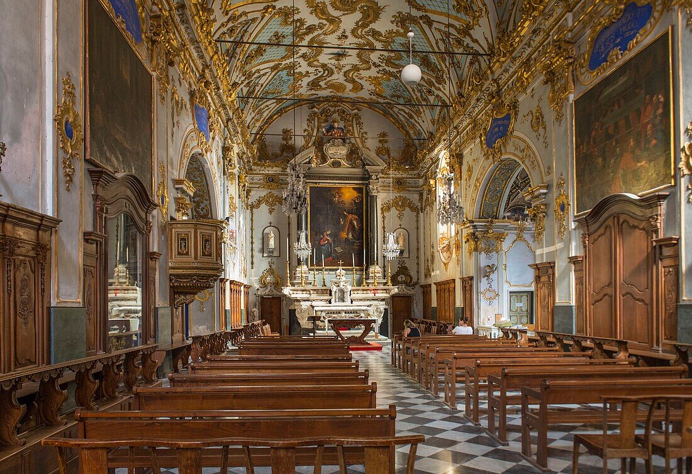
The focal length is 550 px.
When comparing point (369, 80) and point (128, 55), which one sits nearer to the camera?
point (128, 55)

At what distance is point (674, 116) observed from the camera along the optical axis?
8469 millimetres

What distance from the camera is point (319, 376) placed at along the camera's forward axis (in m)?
5.96

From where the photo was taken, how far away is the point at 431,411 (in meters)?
7.98

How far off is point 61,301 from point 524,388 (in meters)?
5.34

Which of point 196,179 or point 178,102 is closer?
point 178,102

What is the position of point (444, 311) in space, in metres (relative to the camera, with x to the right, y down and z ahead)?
(3.89, 2.96, 21.89)

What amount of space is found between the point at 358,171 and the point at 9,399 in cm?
2252

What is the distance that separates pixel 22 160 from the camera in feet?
19.6

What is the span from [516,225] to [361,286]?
8230 mm

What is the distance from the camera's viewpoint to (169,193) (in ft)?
38.2

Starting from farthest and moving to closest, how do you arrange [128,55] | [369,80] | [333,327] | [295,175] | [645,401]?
[369,80]
[333,327]
[295,175]
[128,55]
[645,401]

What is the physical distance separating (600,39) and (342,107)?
16418 millimetres

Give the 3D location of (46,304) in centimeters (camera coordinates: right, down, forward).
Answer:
(-334, 76, 618)

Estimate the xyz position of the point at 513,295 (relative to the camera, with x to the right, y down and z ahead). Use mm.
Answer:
(5769, 2021, 19125)

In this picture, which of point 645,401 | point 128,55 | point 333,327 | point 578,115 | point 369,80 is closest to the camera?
point 645,401

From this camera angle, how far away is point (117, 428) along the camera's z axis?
3680 millimetres

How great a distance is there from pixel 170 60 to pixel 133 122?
9.62 ft

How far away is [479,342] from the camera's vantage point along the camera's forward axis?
11344 millimetres

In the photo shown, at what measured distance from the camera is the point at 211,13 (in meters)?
13.8

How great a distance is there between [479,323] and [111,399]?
13982 millimetres

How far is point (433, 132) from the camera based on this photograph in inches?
925

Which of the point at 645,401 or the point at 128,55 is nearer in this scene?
the point at 645,401
